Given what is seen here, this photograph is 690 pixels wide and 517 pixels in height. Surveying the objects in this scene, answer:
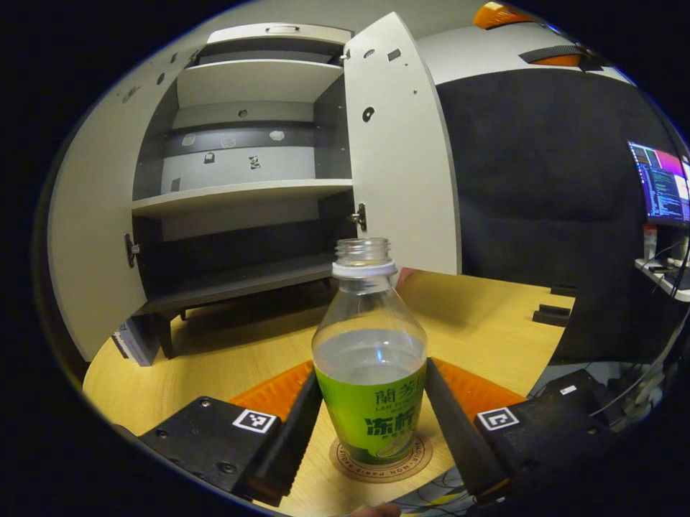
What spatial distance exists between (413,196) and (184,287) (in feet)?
1.714

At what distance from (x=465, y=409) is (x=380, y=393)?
0.042 m

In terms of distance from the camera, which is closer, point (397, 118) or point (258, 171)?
point (397, 118)

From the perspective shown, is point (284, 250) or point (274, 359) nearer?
point (274, 359)

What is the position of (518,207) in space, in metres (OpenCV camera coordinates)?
(0.854, -0.302, 0.881)

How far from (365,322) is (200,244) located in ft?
2.054

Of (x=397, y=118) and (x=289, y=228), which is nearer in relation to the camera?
(x=397, y=118)

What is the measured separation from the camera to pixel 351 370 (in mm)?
95

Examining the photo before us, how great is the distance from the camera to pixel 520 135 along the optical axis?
2.720 ft

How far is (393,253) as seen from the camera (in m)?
0.407

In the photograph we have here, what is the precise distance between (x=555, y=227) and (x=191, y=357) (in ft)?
5.254

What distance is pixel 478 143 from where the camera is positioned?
83.0cm

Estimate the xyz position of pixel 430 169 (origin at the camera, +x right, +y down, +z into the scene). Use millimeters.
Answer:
(121, -150, 295)

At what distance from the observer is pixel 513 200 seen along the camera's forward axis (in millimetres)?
876

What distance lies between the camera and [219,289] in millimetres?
403

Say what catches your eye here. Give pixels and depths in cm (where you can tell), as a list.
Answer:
- monitor (665,183)
- round brown coaster (410,463)
- clear uncapped bottle (370,359)
- cabinet shelves (244,190): 38.2 cm

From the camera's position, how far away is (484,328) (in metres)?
0.360

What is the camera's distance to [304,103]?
0.649 metres
